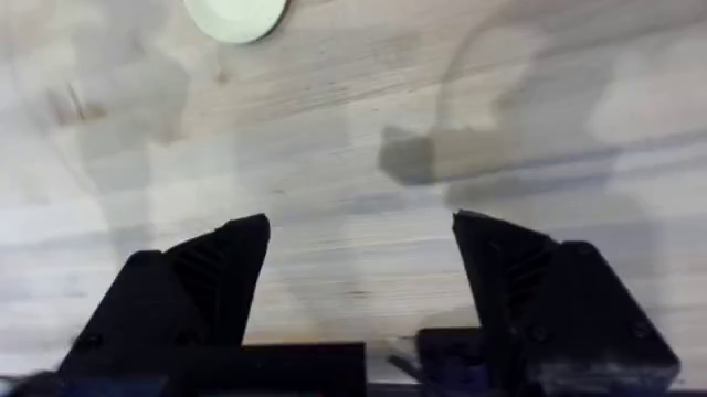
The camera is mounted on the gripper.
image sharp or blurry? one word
Blurry

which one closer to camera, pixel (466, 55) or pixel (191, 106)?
pixel (466, 55)

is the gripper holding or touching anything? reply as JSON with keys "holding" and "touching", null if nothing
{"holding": null, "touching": null}

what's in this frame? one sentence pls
A wrist-camera view of two black gripper fingers over a pale wood-grain surface with shadows on it and part of a light round object at the top edge.

